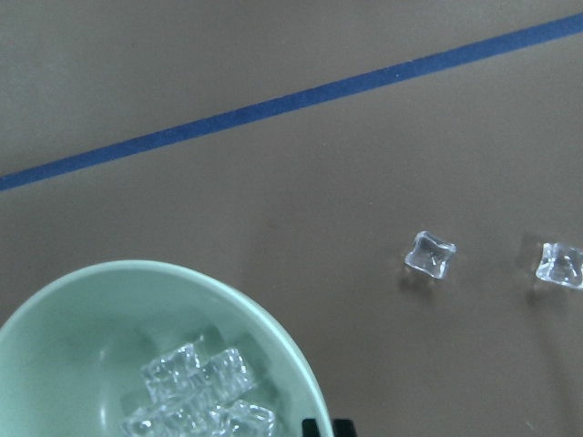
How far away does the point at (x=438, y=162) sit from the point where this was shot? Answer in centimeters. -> 22.3 centimeters
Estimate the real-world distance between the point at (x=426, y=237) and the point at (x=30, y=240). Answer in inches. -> 9.7 inches
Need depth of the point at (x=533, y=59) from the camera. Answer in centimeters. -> 21.7 centimeters
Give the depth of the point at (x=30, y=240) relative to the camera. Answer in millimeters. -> 275 millimeters
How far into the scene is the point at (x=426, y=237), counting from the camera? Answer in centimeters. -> 22.1 centimeters
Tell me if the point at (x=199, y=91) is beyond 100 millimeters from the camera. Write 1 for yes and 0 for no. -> 1
